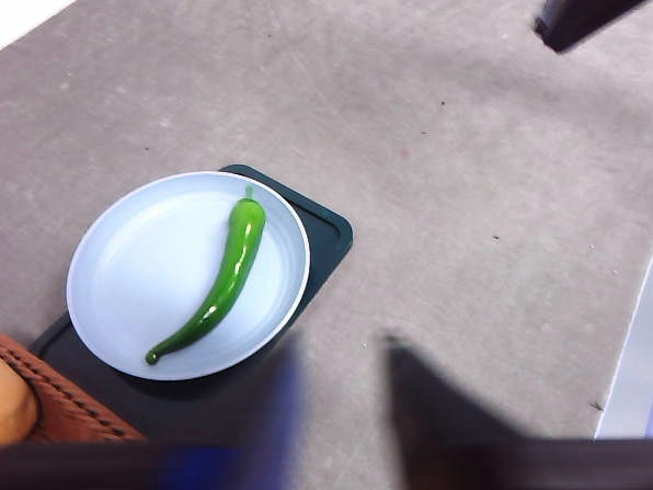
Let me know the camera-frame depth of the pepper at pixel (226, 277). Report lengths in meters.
I'd estimate 0.431 m.
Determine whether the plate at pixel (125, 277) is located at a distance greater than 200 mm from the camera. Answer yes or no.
yes
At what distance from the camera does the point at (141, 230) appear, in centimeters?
Its depth is about 47.2 cm.
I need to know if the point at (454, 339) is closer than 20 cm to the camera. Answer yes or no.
no
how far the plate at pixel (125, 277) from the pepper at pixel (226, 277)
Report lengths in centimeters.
Straight line: 9.3 cm.
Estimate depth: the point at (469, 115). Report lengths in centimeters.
Around 54.1 cm.
